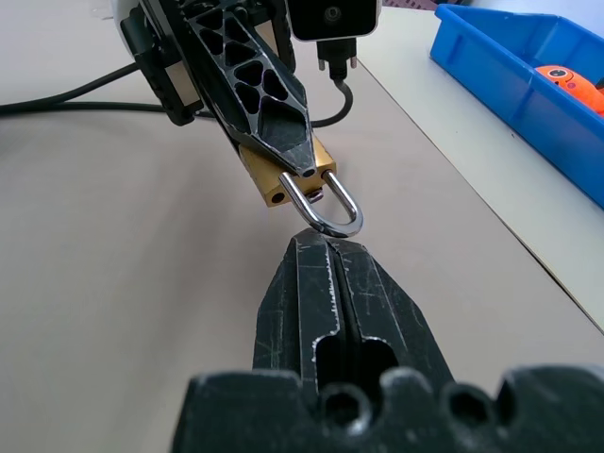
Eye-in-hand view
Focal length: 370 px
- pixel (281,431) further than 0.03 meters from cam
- yes
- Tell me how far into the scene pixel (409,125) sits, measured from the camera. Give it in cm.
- 37.9 centimeters or so.
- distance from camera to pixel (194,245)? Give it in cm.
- 21.9 centimeters from the camera.
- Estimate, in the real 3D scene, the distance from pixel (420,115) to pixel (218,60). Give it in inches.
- Looks like 12.7 inches.
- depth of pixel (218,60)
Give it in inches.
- Close to 4.9 inches.
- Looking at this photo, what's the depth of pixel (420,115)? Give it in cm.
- Pixel (420,115) sits about 40.0 centimeters away.
